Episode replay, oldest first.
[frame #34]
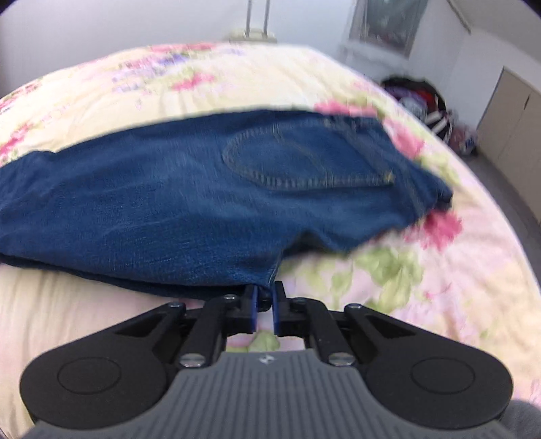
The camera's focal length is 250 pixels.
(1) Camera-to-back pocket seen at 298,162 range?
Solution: 28.6 cm
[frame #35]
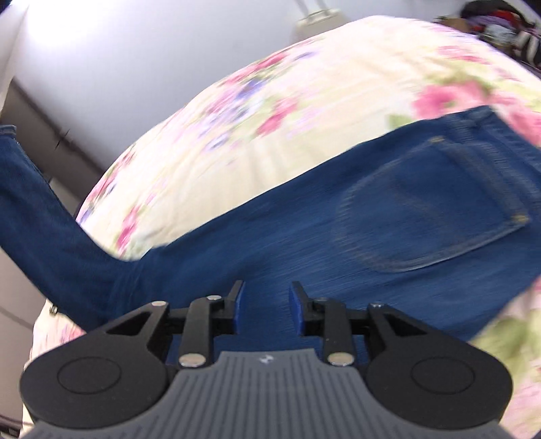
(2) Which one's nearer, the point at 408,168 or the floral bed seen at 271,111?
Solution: the point at 408,168
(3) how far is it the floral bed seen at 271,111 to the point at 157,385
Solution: 54.1 cm
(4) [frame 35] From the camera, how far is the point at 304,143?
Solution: 38.6 cm
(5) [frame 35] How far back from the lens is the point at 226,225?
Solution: 36.8 cm
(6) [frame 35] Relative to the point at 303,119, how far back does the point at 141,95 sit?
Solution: 140.1 cm
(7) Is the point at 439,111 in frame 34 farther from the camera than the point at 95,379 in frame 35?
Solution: yes
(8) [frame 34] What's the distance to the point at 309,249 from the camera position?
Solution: 22.0 cm
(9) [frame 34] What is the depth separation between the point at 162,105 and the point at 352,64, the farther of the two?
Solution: 164.5 cm
